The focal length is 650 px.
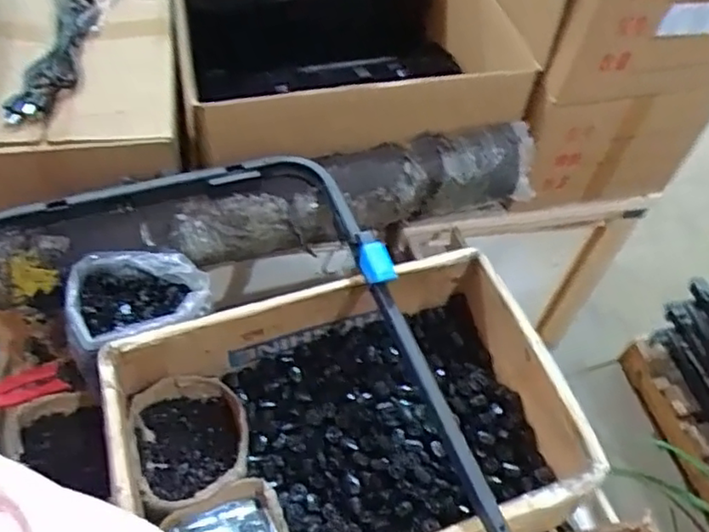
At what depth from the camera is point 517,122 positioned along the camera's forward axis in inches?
40.38

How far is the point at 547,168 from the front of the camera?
1.09m

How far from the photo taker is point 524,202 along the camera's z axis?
1.16m

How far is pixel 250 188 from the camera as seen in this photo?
0.92m

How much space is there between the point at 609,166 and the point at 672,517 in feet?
3.02

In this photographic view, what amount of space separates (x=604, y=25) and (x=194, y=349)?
2.306 feet

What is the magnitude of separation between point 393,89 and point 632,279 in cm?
150.5

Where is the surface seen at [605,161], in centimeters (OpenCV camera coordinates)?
(43.0, -18.0, 111.2)

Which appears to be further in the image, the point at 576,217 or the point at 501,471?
the point at 576,217

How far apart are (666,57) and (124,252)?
2.738 feet

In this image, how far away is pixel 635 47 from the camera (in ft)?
3.08

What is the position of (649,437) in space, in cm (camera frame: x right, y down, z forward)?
(69.8, 40.6, 153.9)

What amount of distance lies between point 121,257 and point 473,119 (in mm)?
569

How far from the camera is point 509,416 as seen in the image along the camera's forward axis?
872 millimetres

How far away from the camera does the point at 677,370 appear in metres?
1.68

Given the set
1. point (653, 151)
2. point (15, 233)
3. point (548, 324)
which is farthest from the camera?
point (548, 324)

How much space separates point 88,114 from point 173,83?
0.478ft

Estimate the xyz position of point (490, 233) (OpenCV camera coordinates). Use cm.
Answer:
(26.8, -6.4, 127.4)

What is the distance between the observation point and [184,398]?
87.3 centimetres

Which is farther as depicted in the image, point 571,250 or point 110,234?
point 571,250

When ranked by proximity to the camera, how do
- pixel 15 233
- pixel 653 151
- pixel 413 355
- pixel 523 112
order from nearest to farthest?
pixel 413 355 < pixel 15 233 < pixel 523 112 < pixel 653 151

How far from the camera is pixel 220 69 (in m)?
1.29

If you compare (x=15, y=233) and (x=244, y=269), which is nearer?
(x=15, y=233)
